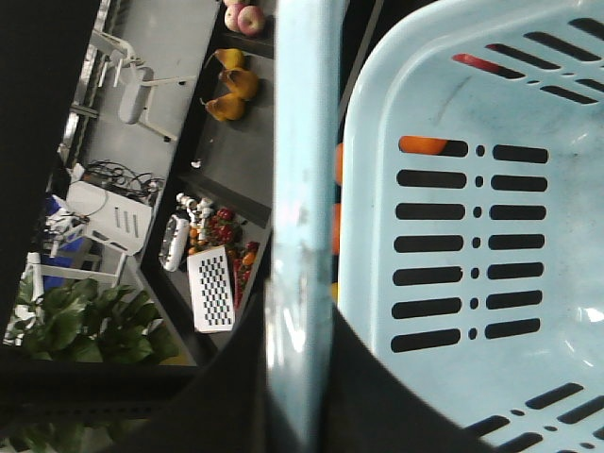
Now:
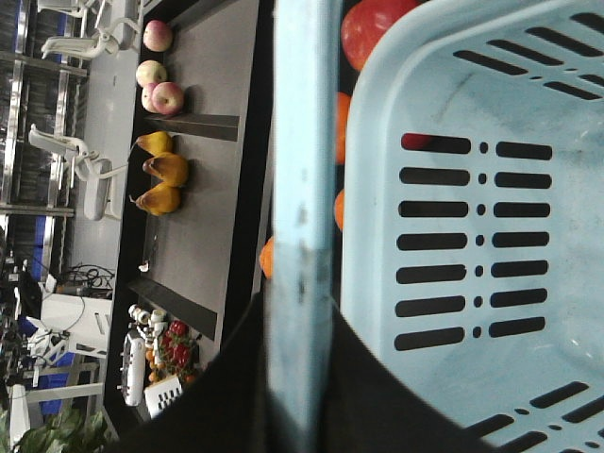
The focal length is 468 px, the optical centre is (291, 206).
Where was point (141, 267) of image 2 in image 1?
[193, 163]
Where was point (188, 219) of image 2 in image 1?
[249, 128]
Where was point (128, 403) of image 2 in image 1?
[167, 268]
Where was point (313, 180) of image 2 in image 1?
moved
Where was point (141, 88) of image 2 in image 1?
[225, 6]
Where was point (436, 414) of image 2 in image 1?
on the gripper
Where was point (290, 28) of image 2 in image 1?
moved
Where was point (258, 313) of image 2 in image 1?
on the gripper
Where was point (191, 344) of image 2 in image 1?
[235, 228]
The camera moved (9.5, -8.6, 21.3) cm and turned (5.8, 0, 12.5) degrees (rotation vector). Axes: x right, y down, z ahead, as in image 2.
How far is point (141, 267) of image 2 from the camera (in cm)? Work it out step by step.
Match in image 1: (193, 163)
Lens distortion: small
Corrected for the turn = (193, 163) rotated by (-5.8, 0, -12.5) degrees = (191, 232)
Parallax in x = 191 − 141 = 50 px
Pixels from centre = 191 − 291 = -100 px
Depth = (focal length × move right − pixels from centre × move ahead) ÷ parallax = (468 × 9.5 − (-100) × 21.3) ÷ 50 = (4446 − (-2130)) ÷ 50 = 6576 ÷ 50 = 131.5 cm
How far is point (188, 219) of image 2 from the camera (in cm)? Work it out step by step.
Match in image 1: (249, 128)
Lens distortion: small
Corrected for the turn = (249, 128) rotated by (-5.8, 0, -12.5) degrees = (239, 186)
Parallax in x = 239 − 188 = 51 px
Pixels from centre = 239 − 291 = -52 px
Depth = (focal length × move right − pixels from centre × move ahead) ÷ parallax = (468 × 9.5 − (-52) × 21.3) ÷ 51 = (4446 − (-1107.6)) ÷ 51 = 5553.6 ÷ 51 = 108.9 cm
